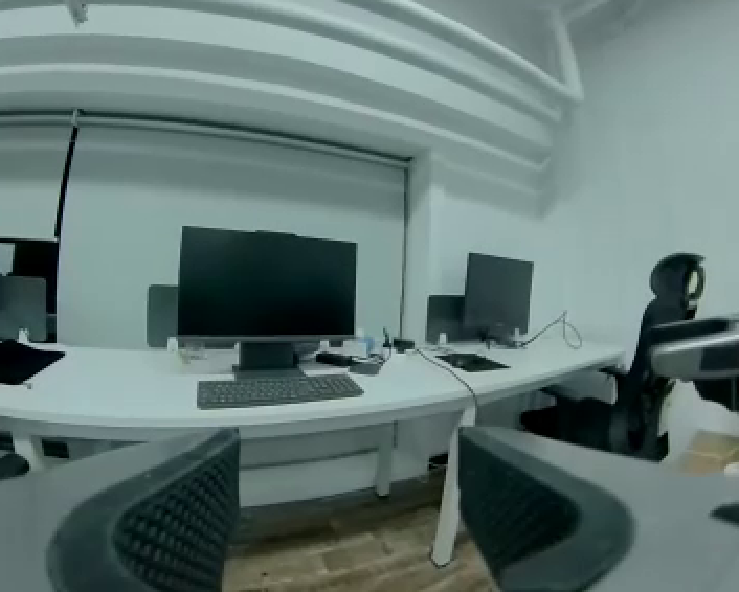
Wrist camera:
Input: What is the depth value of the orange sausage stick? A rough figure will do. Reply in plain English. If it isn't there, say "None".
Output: None
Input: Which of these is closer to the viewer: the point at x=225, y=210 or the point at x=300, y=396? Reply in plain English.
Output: From the camera's viewpoint, the closer of the point at x=225, y=210 and the point at x=300, y=396 is the point at x=300, y=396.
